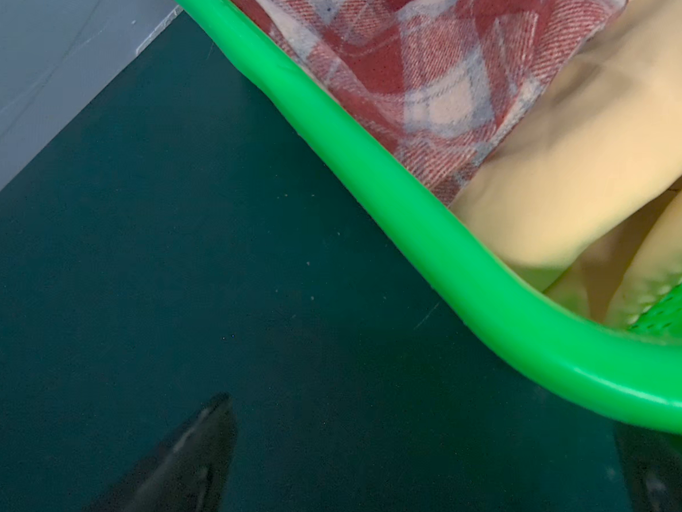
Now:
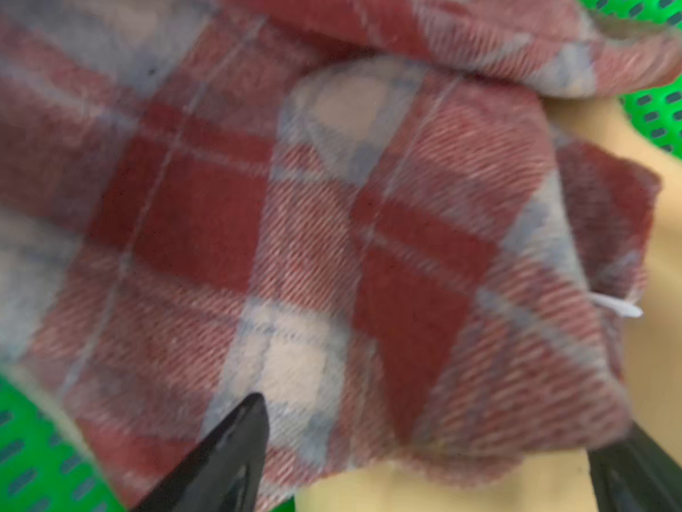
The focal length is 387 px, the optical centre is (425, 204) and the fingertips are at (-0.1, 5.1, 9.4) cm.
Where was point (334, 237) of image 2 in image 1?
[448, 31]
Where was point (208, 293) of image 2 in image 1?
[382, 99]
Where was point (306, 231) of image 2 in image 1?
[431, 42]
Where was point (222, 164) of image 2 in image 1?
[369, 50]
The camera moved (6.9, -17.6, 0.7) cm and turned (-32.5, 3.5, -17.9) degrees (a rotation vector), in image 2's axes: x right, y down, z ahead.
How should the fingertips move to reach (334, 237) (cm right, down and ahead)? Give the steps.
Match in image 1: (448, 31)
Lens distortion: small
With the camera's turn undone = (448, 31) rotated by (32.5, -3.5, 17.9) degrees = (564, -344)
Shift in y = -344 − 237 = -581 px
Pixels from centre = -344 − 204 = -548 px
Depth = (focal length × move down − pixels from centre × move ahead) / shift = (387 × (-17.6) − (-548) × 0.7) / (-581) = (-6811.2 − (-383.6)) / (-581) = -6427.6 / (-581) = 11.1 cm
Right of the camera = (x − centre x) × depth / focal length = (334 − 425) × 11.1 / 387 = -2.6 cm
Down from the camera = (y − centre y) × depth / focal length = (237 − 204) × 11.1 / 387 = 0.9 cm
Offset = (right, down, depth) − fingertips = (-2.6, 0.9, 11.1) − (-0.1, 5.1, 9.4) = (-2.5, -4.2, 1.7) cm
Would the fingertips close on that exact spot? no
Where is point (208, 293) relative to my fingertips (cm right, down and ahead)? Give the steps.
Match in image 1: (382, 99)
Lens distortion: small
With the camera's turn undone = (382, 99) rotated by (32.5, -3.5, 17.9) degrees = (429, -238)
Shift in y = -238 − 293 = -531 px
Pixels from centre = -238 − 204 = -442 px
Depth = (focal length × move down − pixels from centre × move ahead) / shift = (387 × (-17.6) − (-442) × 0.7) / (-531) = (-6811.2 − (-309.4)) / (-531) = -6501.8 / (-531) = 12.2 cm
Right of the camera ≈ -6.8 cm
Down from the camera ≈ 2.6 cm
Offset = (right, down, depth) − fingertips = (-6.8, 2.6, 12.2) − (-0.1, 5.1, 9.4) = (-6.7, -2.5, 2.8) cm
Would the fingertips close on that exact spot? no
